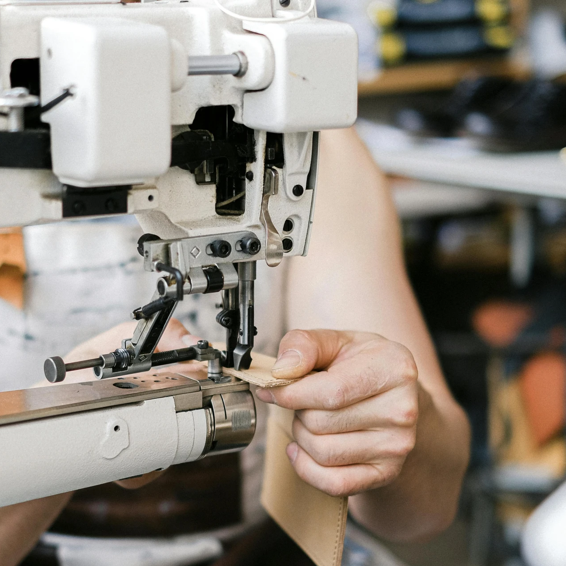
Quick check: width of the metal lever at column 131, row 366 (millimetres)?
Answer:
16 mm
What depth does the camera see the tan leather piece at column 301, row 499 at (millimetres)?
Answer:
1153 mm
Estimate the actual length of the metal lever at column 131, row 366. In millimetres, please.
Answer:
109 mm
